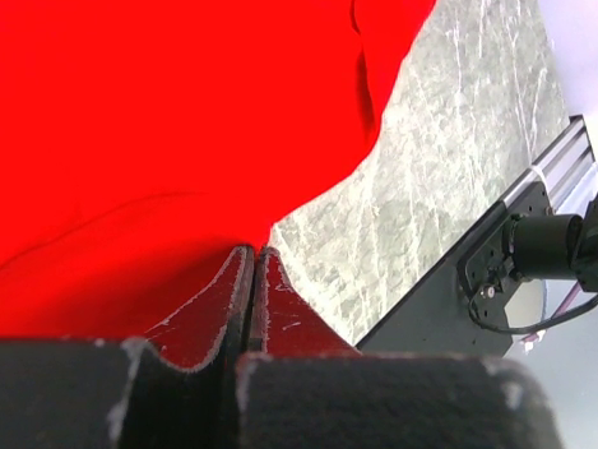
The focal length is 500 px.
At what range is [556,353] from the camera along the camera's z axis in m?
0.584

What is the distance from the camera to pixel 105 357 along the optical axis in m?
0.033

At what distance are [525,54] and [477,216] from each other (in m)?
0.238

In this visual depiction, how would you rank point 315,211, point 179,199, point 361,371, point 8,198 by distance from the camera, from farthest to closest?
point 315,211, point 179,199, point 8,198, point 361,371

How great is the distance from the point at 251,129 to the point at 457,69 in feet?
0.885

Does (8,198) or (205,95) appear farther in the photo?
(205,95)

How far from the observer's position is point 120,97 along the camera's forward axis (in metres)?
0.250

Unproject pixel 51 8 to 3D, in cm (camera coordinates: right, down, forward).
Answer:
(-11.8, -10.3, 22.6)

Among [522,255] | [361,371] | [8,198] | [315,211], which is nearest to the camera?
[361,371]

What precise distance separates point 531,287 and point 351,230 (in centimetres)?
28.0

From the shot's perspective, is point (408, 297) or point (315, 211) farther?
point (408, 297)

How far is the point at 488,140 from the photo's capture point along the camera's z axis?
513 mm

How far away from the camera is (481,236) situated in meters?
0.485

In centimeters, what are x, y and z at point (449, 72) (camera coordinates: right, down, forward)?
(14.2, -14.4, 46.9)

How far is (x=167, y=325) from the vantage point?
8.6 cm

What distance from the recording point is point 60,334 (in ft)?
0.711

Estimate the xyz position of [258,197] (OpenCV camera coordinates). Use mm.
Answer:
(-25, -17, 306)

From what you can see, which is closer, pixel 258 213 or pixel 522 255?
pixel 258 213

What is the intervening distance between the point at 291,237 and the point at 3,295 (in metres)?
0.172

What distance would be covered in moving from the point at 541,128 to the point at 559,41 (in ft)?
0.451

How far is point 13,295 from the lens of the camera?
0.208m

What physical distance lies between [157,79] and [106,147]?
4.8 cm

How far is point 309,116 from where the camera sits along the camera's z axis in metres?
0.335
